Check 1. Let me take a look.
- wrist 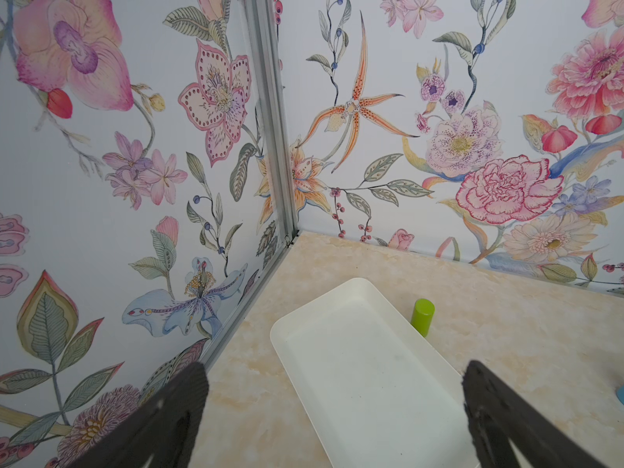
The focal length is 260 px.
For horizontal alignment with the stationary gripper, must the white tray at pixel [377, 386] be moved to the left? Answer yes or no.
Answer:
yes
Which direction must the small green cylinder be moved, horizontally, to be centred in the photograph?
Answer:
left
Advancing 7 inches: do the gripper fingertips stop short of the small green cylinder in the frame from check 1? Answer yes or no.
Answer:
yes
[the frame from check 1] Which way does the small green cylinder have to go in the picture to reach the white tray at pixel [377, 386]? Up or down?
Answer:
down
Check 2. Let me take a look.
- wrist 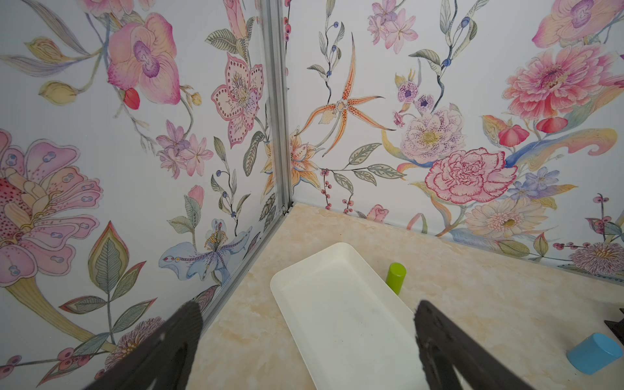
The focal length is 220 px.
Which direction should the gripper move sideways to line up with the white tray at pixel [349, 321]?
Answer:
right
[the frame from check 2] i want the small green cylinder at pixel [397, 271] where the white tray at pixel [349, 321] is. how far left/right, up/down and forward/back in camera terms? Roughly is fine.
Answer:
left 4 inches / down 3 inches / back 1 inch
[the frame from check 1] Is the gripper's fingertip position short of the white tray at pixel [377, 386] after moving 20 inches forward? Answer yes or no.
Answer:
no
